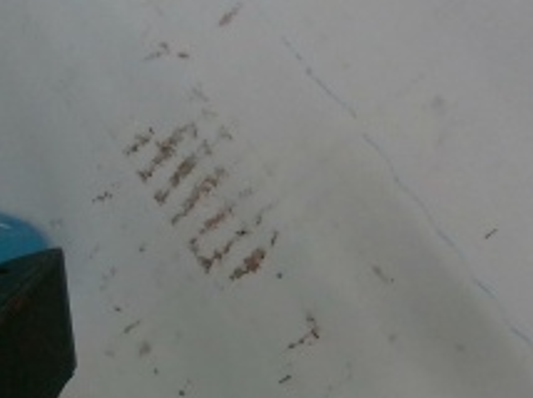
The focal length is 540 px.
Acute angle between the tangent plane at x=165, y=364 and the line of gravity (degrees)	90
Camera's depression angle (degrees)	74
